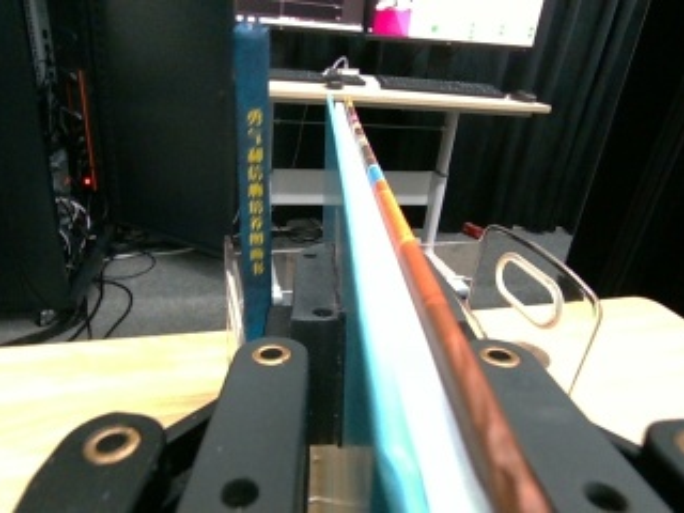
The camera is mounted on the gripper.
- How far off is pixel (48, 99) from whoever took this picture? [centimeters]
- Roughly 154.4 centimeters
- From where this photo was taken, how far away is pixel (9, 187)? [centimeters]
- Roughly 120.6 centimeters
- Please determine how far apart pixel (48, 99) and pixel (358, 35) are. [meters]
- Roughly 1.120 meters
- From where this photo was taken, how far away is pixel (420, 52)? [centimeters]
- Roughly 191.3 centimeters
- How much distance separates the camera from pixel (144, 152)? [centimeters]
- Roughly 170.6 centimeters
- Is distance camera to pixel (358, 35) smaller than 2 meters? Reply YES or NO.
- YES
